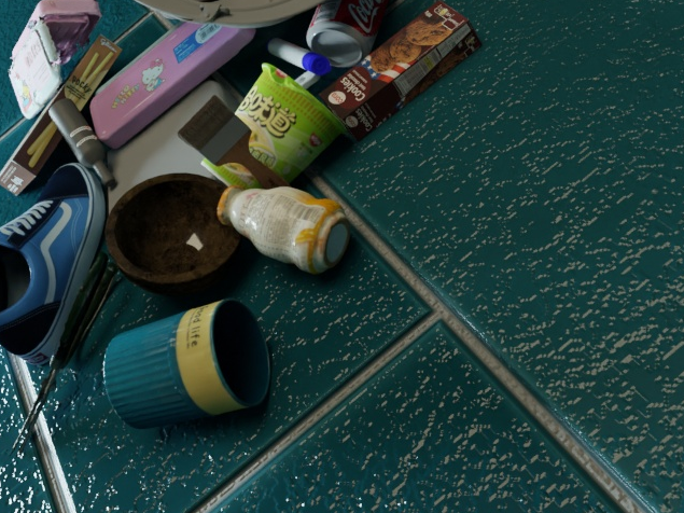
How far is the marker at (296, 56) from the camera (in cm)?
98.2
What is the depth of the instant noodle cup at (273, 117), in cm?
89.3
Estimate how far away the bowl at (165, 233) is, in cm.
88.1
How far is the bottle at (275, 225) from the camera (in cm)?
81.6
